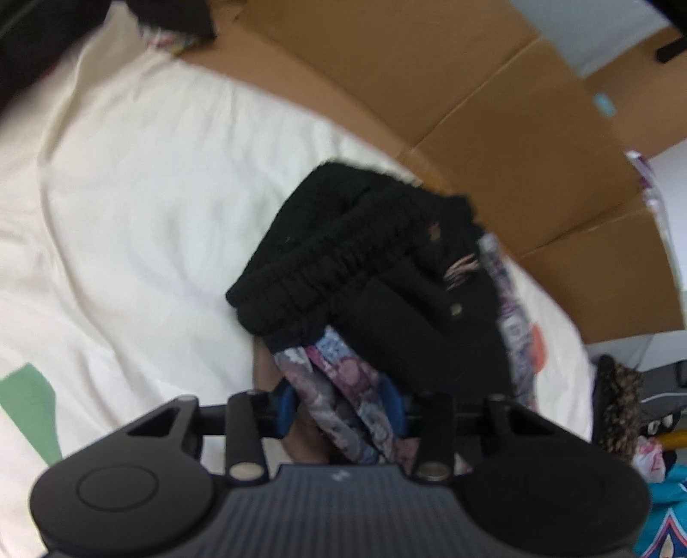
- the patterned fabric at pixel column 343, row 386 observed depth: 0.142 m
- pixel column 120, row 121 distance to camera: 0.157 m
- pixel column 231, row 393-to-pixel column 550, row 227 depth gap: 0.158 m
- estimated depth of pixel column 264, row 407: 0.098 m
